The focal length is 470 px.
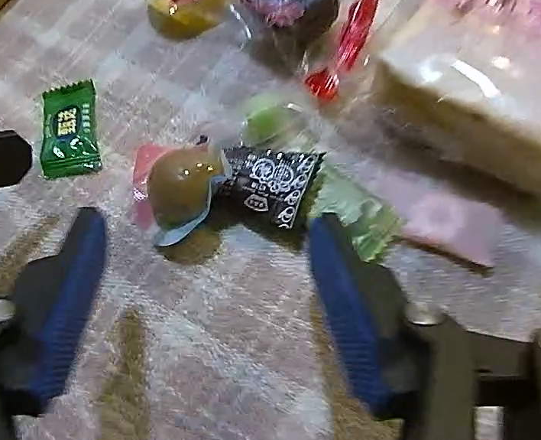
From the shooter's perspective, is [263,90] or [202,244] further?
[263,90]

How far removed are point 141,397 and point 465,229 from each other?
117mm

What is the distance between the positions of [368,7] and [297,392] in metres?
0.141

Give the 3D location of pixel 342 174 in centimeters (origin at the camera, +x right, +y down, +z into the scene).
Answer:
(2.5, -1.5, 16.4)

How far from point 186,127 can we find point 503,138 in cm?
11.8

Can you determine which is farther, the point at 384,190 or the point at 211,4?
the point at 211,4

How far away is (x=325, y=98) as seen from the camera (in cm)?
17.3

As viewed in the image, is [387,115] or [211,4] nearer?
[387,115]

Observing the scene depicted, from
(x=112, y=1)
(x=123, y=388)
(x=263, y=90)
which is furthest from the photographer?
(x=112, y=1)

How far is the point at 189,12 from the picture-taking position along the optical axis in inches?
7.51

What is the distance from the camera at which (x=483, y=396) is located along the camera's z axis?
0.255 feet

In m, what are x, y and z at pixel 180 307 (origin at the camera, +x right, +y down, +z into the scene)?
(-0.028, 0.029, 0.152)

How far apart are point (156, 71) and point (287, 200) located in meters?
0.090

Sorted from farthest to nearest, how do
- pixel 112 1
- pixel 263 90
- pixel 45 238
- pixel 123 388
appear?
pixel 112 1, pixel 263 90, pixel 45 238, pixel 123 388

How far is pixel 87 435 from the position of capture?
0.445ft

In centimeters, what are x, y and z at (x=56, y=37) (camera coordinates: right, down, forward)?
(-10.8, -9.0, 20.8)

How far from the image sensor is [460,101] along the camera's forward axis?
0.139m

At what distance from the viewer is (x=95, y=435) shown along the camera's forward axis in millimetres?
136

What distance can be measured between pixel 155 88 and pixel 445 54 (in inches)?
4.65

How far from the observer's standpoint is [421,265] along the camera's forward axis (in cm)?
15.2

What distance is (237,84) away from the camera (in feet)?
0.613

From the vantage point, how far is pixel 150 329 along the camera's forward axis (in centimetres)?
14.9

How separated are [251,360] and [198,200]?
0.053 metres
